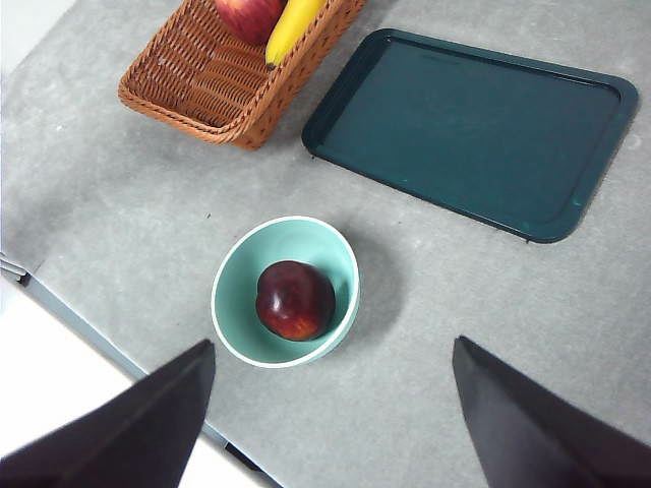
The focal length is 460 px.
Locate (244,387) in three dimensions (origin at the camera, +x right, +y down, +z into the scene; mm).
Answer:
(-74, 121, 381)

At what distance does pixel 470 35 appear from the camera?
1.504 ft

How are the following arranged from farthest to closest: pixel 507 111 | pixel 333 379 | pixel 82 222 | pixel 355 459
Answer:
1. pixel 82 222
2. pixel 507 111
3. pixel 333 379
4. pixel 355 459

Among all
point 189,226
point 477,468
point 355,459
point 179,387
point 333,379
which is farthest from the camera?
point 189,226

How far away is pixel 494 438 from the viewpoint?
9.7cm

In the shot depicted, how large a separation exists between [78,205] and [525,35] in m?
0.509

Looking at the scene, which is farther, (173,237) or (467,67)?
(173,237)

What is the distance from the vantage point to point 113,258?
48.2cm

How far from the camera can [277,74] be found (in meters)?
0.434

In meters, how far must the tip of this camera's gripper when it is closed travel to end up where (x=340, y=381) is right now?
0.249

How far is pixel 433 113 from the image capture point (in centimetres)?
43.0

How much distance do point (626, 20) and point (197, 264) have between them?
1.489 ft

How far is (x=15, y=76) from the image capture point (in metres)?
0.691

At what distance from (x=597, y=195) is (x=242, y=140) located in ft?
1.045

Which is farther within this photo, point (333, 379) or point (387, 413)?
point (333, 379)

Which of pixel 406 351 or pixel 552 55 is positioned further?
pixel 552 55

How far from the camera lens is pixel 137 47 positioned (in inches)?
24.58

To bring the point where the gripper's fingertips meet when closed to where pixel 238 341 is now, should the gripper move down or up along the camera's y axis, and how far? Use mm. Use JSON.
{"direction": "down", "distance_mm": 41}

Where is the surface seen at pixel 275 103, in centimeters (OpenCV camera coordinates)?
(-5.8, -13.9, 45.8)

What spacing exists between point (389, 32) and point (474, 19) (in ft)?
0.282

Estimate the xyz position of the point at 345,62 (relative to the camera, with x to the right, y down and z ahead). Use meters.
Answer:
(0.013, -0.194, 0.495)

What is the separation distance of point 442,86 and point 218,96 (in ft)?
0.824

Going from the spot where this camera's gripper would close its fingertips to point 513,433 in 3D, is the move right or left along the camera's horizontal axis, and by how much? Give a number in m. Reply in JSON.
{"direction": "right", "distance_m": 0.034}

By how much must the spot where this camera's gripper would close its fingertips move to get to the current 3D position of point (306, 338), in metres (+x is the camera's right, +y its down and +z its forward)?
(-0.022, 0.043, 0.227)

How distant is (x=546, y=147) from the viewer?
381 millimetres

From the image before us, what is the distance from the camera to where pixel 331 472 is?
33.4cm

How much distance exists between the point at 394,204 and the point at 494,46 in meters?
0.189
